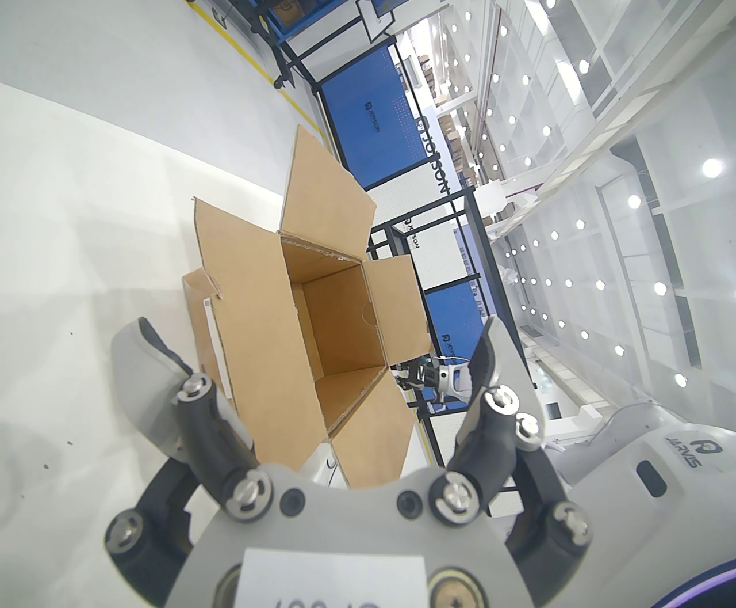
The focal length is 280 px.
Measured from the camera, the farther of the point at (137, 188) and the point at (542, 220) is the point at (542, 220).
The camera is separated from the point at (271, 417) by 21 centimetres.
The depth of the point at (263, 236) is 27 centimetres.
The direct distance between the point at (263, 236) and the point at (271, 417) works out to 17 centimetres.
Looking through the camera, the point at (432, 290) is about 304 centimetres away.
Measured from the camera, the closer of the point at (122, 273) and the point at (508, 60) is the point at (122, 273).
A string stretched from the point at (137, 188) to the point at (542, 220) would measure 716 centimetres.
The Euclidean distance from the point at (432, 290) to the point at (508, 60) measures 467 centimetres.
